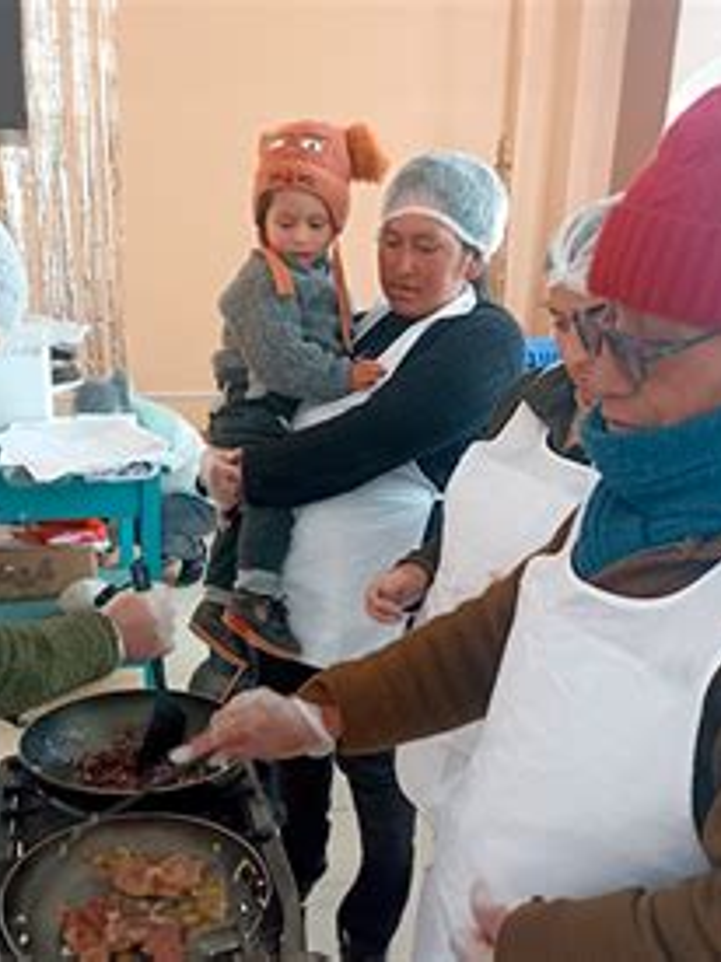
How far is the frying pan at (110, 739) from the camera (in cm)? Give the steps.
Edge pixels: (18, 740), (210, 719)
Physical size ≈ 22.9 cm
Apparent size = √((210 − 18)² + (740 − 719)²) = 193 px
Focal length ≈ 1100 px
Depth = focal length × physical size / apparent size = 1100 × 22.9 / 193 = 130.5 cm
